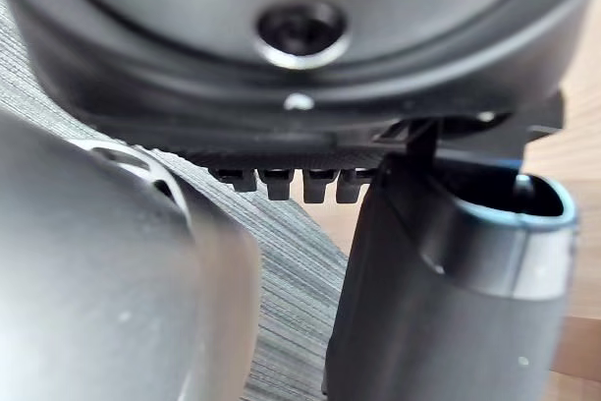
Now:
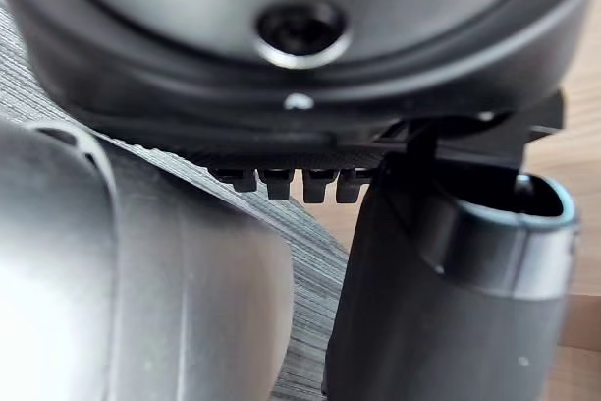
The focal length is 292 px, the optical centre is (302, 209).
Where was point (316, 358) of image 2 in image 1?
[316, 365]
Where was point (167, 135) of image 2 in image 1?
on the gripper
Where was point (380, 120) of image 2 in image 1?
on the gripper
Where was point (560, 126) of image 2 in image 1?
on the gripper
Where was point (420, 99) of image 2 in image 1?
on the gripper
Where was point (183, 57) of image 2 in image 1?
on the gripper
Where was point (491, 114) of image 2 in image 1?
on the gripper
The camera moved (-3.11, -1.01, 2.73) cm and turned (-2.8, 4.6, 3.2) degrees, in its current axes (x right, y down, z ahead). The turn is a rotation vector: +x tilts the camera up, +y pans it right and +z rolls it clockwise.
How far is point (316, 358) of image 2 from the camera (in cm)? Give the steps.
Same point in image 1: (316, 365)
Lens distortion: small
Without the rotation = (316, 365) rotated by (2.8, -4.6, -3.2) degrees = (301, 347)
Shift in x = 301 - 316 = -15 px
Pixels from centre = 301 - 302 = -1 px
Depth = (focal length * move right - pixels from centre * move ahead) / shift = (292 * (-3.11) - (-1) * 2.73) / (-15) = (-908.12 - (-2.73)) / (-15) = -905.39 / (-15) = 60.4 cm
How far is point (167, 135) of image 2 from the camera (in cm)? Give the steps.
Same point in image 1: it moves with the camera, so can't triangulate
Estimated depth ≈ 5.8 cm
